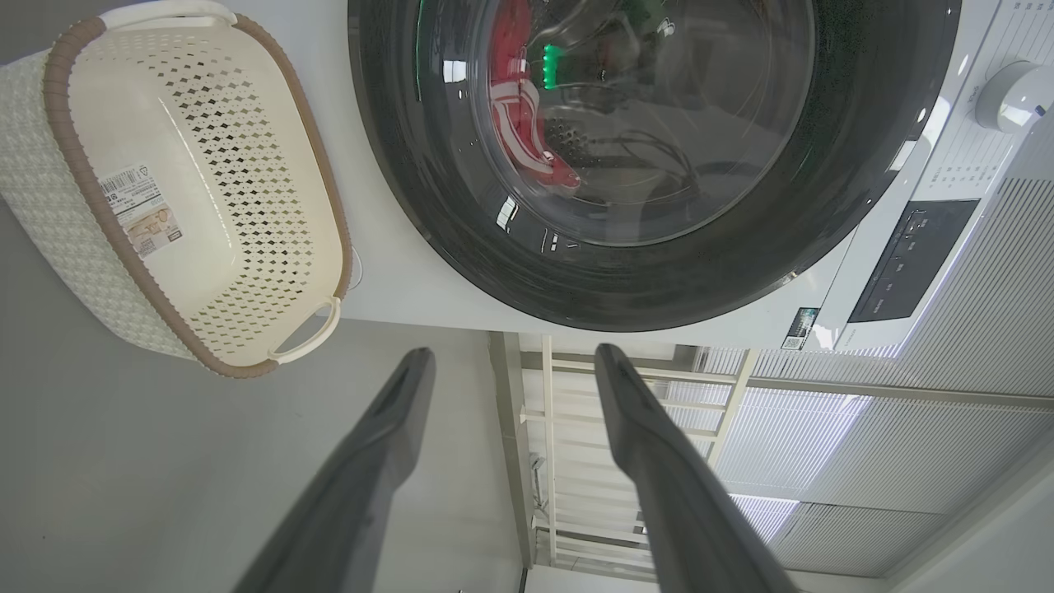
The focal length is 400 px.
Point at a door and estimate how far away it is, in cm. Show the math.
Position in the image: (395, 165)
Edge pixels: (380, 166), (889, 166)
Size in the image = 889 - 380 = 509 px
Physical size ≈ 45.8 cm
Distance = focal length · physical size / size in the image = 400 · 45.8 / 509 = 36.0 cm
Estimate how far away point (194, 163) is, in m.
0.432
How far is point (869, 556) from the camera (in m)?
2.636
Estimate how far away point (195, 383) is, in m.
0.458
